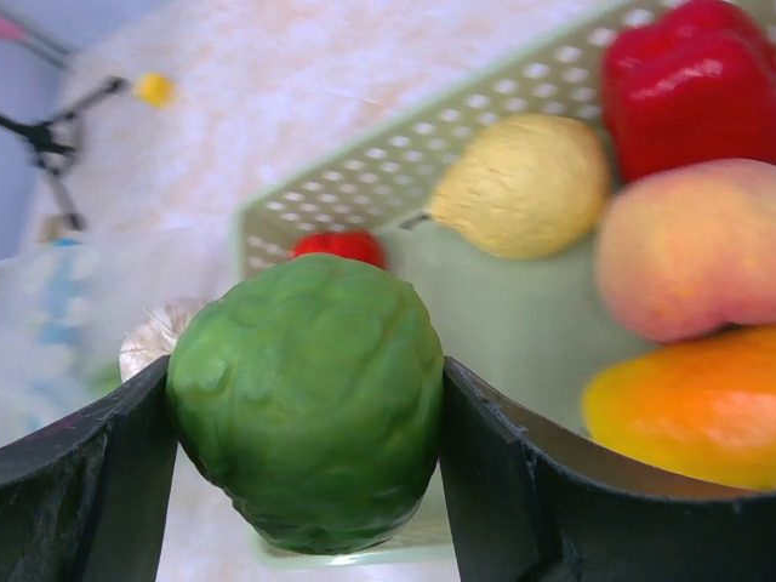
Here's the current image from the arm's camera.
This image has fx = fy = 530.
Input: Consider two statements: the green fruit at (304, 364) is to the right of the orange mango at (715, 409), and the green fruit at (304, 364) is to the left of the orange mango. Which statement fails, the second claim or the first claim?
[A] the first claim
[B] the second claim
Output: A
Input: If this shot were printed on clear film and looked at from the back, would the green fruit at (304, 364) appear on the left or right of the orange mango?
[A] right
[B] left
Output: A
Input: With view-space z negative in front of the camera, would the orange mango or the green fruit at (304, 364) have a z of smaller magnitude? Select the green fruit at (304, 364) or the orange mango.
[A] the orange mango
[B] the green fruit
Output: B
